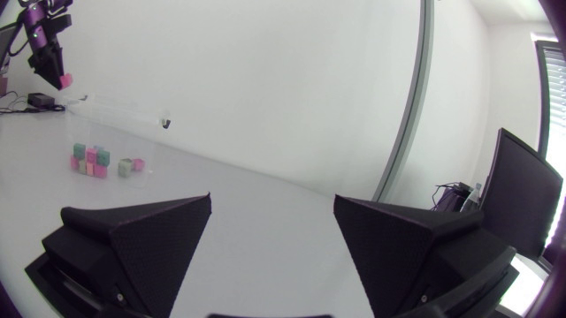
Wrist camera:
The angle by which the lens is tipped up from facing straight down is 78°.
